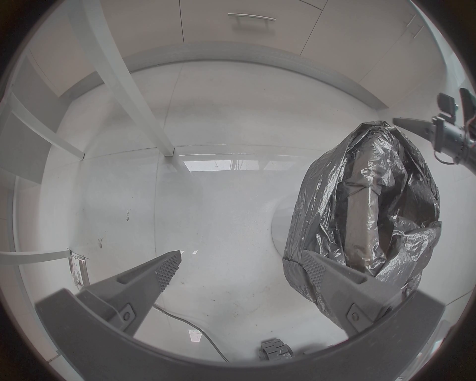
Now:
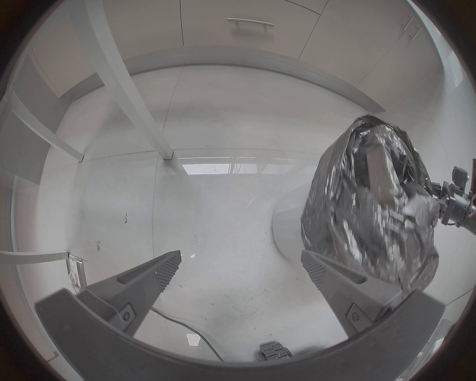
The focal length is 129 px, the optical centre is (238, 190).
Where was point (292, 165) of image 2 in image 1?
[294, 162]
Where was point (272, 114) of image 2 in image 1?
[274, 110]
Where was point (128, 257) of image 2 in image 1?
[130, 254]
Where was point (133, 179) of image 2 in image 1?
[135, 176]
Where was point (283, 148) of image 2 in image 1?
[285, 145]
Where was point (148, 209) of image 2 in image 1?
[149, 206]
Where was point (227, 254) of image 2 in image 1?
[229, 250]
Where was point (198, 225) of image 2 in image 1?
[199, 222]
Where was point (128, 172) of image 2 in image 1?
[130, 169]
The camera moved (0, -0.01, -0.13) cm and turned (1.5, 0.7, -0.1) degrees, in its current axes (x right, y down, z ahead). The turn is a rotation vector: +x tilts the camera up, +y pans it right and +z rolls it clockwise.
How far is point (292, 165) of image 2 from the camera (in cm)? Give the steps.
Same point in image 1: (294, 162)
Lens distortion: small
Without the rotation = (294, 162) rotated by (-1.5, -0.7, 0.1) degrees = (292, 166)
Parallax in y = 166 − 165 = 1 px, too small to triangulate
Depth by eye ≈ 35.9 cm
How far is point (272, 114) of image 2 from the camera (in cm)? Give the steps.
Same point in image 1: (274, 110)
Lens distortion: too large to triangulate
Depth by eye ≈ 39.4 cm
